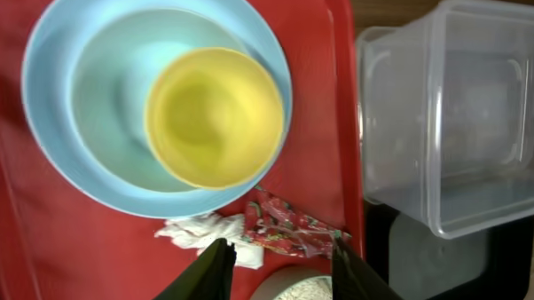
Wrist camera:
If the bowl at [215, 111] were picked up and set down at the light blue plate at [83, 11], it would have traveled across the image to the left.
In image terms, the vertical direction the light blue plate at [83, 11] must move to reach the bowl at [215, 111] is down.
